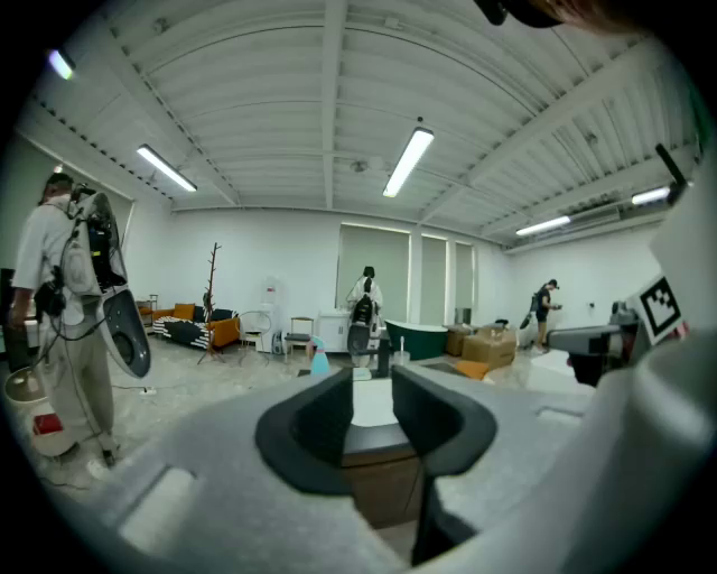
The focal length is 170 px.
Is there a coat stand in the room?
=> Yes, there is a coat stand near the sofa.
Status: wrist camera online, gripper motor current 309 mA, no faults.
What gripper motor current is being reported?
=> The reported gripper motor current is 309 mA.
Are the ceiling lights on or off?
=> Switched on
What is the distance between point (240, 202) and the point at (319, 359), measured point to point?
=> roughly 327 cm
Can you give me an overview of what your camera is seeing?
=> I see a large white room with a beamed ceiling, long bright lights and several people standing around. Furniture such as a sofa, chairs and a coat stand is placed towards the back, along with a green bathtub and cardboard boxes. My gripper's dark jaws are in the foreground.
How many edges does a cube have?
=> A cube has twelve edges.
